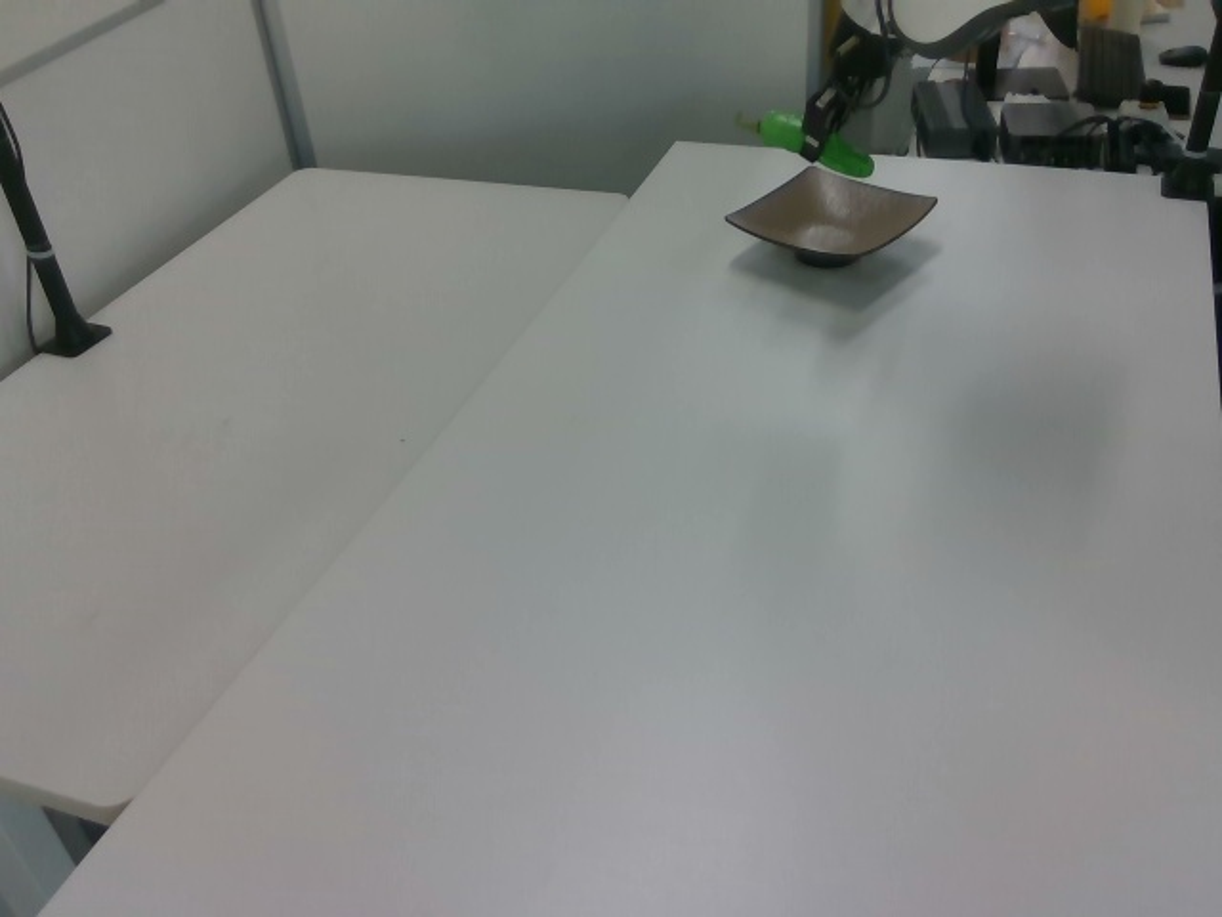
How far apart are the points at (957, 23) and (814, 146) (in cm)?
30.7
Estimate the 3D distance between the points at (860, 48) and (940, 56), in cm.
16.1
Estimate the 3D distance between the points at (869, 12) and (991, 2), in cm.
19.0
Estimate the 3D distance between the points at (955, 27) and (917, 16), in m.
0.04
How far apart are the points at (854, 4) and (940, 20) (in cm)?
17.3
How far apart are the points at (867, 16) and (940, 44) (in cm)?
15.1
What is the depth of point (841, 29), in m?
1.23
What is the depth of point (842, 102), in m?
1.28
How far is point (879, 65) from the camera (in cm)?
123.1
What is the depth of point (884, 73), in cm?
124.5
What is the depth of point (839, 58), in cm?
124.0
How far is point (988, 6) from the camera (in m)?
1.02
